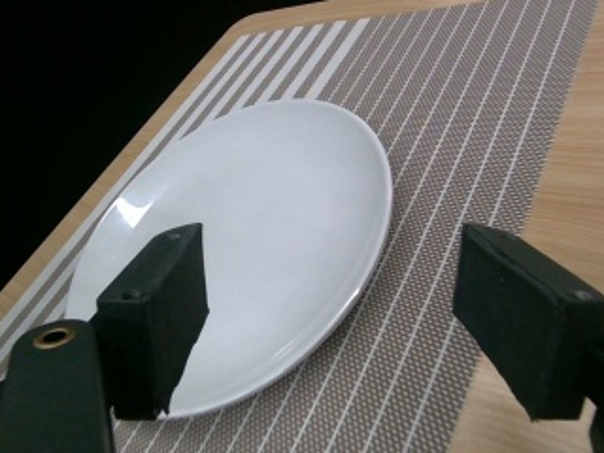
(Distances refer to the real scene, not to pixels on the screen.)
Straight-line distance, point column 367, row 99 to point column 510, row 57: 8 centimetres.
Straight-line distance, point column 497, row 197 to point column 155, row 255: 16 centimetres.
Straight-line distance, point column 380, row 267 to point column 270, row 355: 6 centimetres.
The estimated depth of point column 155, row 255 from the camera is 8 centimetres.
Point column 380, row 267 appears at a camera distance of 19 centimetres.
From the viewpoint of this photo, point column 270, row 355 is 17 centimetres away.
When point column 367, row 99 and point column 546, row 338 are compared by camera distance, the farther is point column 367, row 99.
